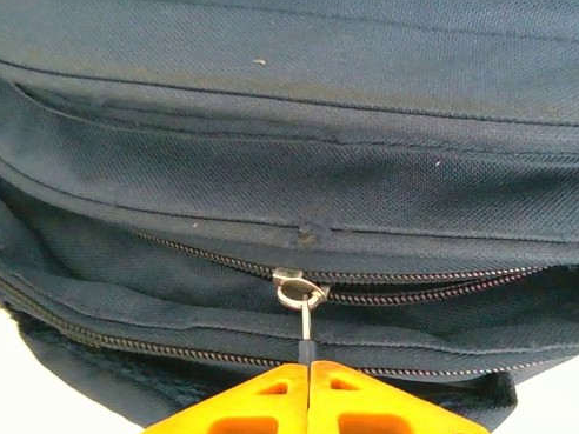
**The spot at (568,426) is less than 90 mm from camera, true?**
No.

**The spot at (364,399) is less than 40 mm from camera, true?**
No.

**The spot at (235,422) is less than 30 mm from camera, true?**
No.

